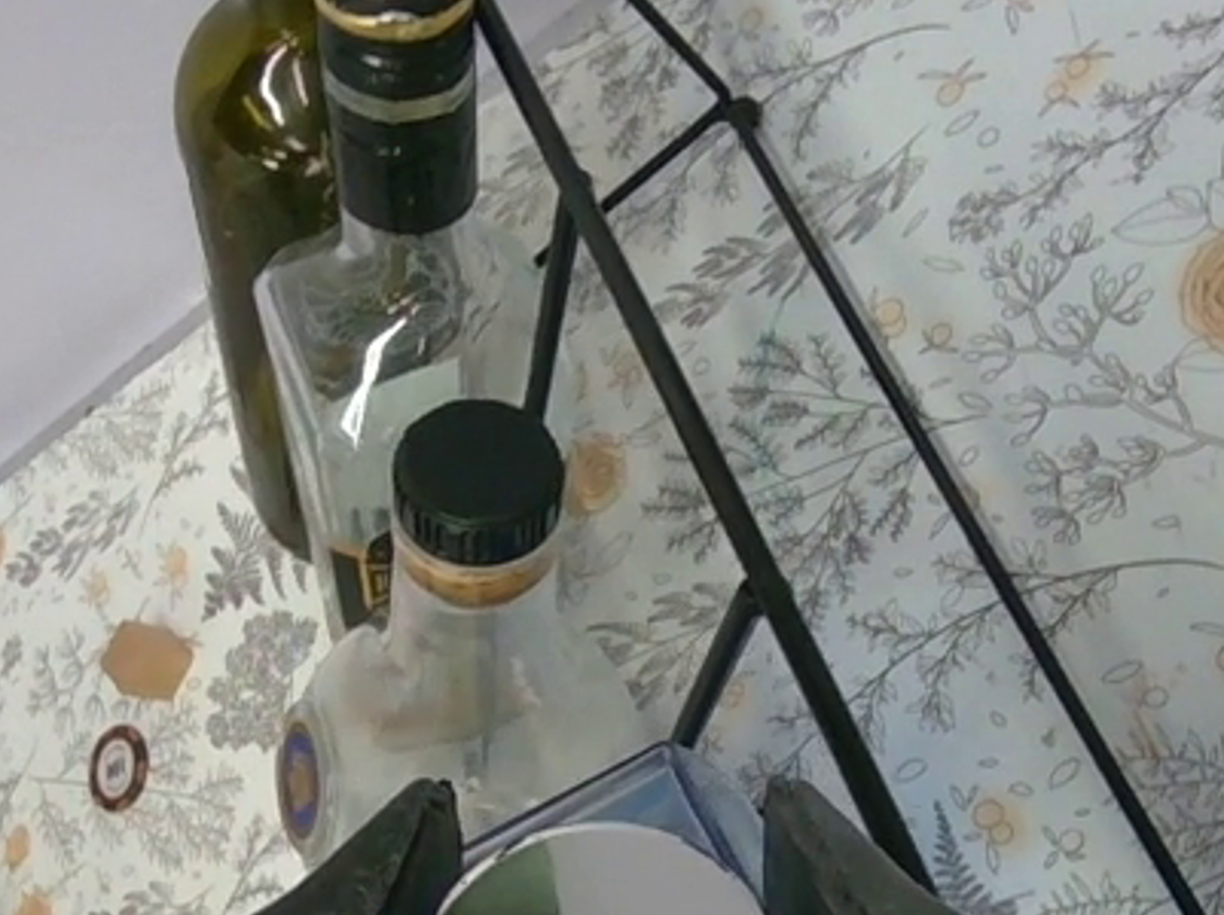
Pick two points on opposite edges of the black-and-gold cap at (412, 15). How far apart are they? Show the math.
Physical size ≈ 2.7 cm
Edge pixels: (318, 15), (471, 15)
Size in the image = 471 − 318 = 153 px
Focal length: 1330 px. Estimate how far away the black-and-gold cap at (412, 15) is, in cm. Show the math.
Depth = focal length × physical size / size in the image = 1330 × 2.7 / 153 = 23.5 cm
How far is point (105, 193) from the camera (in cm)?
56.1
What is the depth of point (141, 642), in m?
0.59
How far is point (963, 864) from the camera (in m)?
0.38
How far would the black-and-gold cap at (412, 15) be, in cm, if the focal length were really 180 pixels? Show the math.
Depth = focal length × physical size / size in the image = 180 × 2.7 / 153 = 3.2 cm
